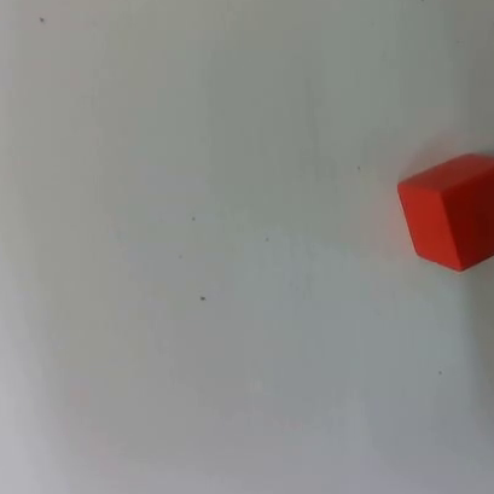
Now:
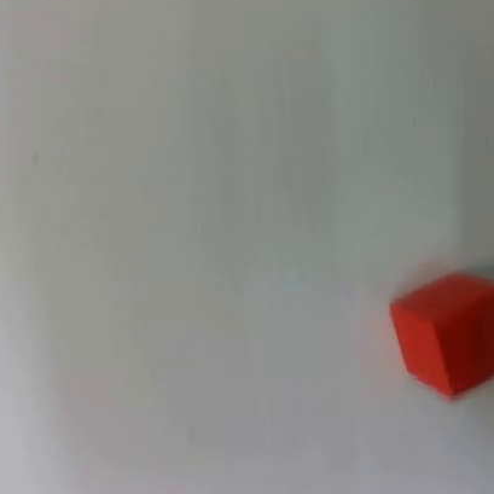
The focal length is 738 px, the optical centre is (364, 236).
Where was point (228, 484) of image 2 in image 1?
[242, 361]
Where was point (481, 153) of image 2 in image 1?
[487, 33]
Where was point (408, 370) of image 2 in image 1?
[416, 250]
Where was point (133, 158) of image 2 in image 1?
[134, 28]
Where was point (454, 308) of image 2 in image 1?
[462, 182]
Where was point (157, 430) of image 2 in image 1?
[170, 305]
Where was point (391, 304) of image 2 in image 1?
[399, 185]
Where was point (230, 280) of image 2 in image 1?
[236, 157]
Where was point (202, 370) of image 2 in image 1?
[212, 247]
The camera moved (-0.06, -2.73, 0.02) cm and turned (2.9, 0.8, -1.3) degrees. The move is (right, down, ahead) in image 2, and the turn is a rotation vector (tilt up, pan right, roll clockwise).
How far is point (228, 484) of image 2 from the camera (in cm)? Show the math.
In image 1: (242, 361)
Lens distortion: small
Corrected for the turn = (242, 361) rotated by (-2.9, -0.8, 1.3) degrees = (227, 397)
Parallax in y = 397 - 484 = -87 px
Pixels from centre = 397 - 236 = 161 px
Depth = (focal length * move down - pixels from centre * move ahead) / parallax = (738 * (-2.73) - 161 * 0.02) / (-87) = (-2014.74 - 3.22) / (-87) = -2017.96 / (-87) = 23.2 cm
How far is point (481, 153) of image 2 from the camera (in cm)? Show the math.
In image 1: (487, 33)
Lens distortion: small
Corrected for the turn = (487, 33) rotated by (-2.9, -0.8, 1.3) degrees = (479, 76)
Parallax in y = 76 - 153 = -77 px
Pixels from centre = 76 - 236 = -160 px
Depth = (focal length * move down - pixels from centre * move ahead) / parallax = (738 * (-2.73) - (-160) * 0.02) / (-77) = (-2014.74 - (-3.2)) / (-77) = -2011.54 / (-77) = 26.1 cm
